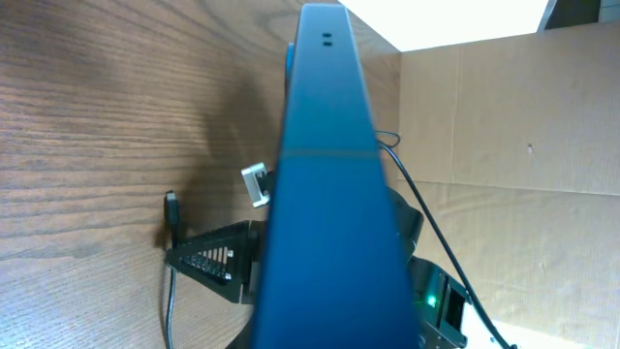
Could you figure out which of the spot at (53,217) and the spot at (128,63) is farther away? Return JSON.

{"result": "spot at (128,63)"}

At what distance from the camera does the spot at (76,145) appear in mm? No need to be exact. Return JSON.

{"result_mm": 243}

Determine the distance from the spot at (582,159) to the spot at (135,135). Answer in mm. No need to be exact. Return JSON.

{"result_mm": 956}

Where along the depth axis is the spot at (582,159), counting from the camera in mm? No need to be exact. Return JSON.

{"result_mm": 765}

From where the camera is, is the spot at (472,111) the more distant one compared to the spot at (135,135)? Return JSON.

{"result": true}

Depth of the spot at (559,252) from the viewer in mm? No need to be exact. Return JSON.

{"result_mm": 809}

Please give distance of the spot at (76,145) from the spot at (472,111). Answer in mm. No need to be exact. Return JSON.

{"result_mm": 929}

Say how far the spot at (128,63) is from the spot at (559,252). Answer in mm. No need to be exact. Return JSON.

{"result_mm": 1012}

